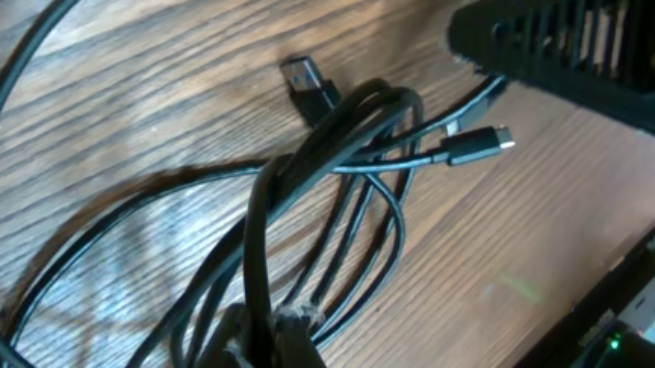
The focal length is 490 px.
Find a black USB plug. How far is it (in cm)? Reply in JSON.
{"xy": [315, 94], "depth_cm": 19.0}
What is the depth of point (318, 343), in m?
0.245
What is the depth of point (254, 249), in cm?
9.7
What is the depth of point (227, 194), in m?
0.191
